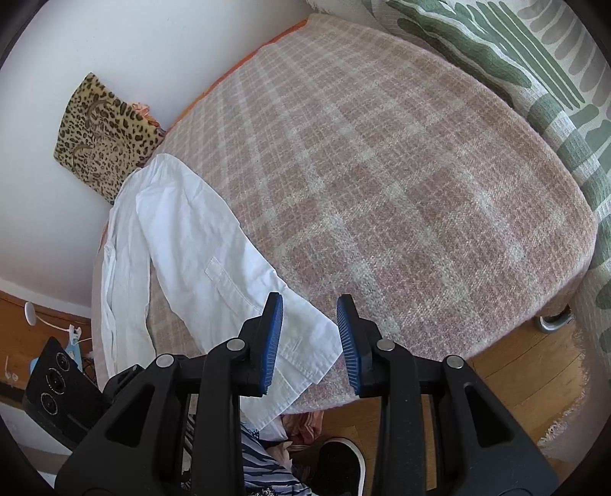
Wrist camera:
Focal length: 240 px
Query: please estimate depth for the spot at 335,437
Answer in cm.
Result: 42.3 cm
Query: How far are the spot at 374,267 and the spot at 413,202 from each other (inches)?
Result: 2.1 in
